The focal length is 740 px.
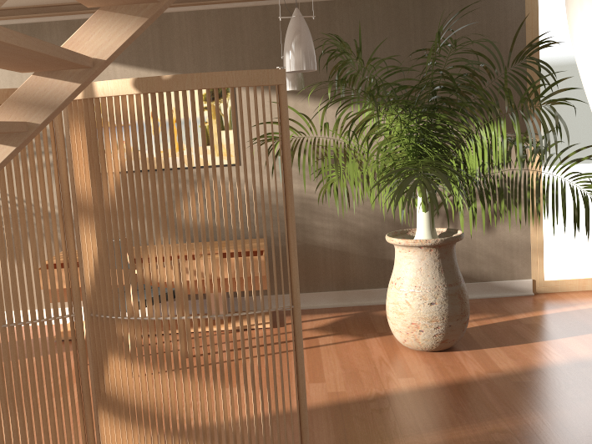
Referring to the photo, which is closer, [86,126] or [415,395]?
[86,126]

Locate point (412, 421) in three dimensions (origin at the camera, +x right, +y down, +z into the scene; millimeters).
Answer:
(561, 964, 3615)

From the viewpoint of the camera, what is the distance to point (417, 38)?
5673mm

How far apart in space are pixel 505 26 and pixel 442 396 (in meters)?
3.08

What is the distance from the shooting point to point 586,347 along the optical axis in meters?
4.57

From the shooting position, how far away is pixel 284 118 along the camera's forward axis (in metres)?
2.38

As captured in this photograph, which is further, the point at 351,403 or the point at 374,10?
the point at 374,10

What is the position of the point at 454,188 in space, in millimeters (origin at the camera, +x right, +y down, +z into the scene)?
(944, -202, 4459)

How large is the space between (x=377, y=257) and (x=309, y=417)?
92.5 inches

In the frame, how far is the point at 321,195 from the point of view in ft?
19.1

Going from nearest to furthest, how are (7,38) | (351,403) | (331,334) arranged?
(7,38), (351,403), (331,334)

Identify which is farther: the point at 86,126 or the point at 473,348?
the point at 473,348

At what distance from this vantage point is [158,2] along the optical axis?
210cm

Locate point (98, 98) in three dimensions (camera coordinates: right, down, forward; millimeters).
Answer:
(-639, -401, 2367)

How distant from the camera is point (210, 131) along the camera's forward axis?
2.32 m

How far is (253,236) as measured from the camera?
5.85 metres

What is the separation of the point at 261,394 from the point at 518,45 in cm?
417

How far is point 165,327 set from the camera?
2.42m

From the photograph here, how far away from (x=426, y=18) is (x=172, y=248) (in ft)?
12.8

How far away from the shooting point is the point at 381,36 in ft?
18.6

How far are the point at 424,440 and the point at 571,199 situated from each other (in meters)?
3.15

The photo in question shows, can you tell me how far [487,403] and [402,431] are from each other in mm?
551

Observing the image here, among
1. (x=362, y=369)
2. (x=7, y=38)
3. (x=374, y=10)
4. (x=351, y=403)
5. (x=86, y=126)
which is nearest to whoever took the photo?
(x=7, y=38)
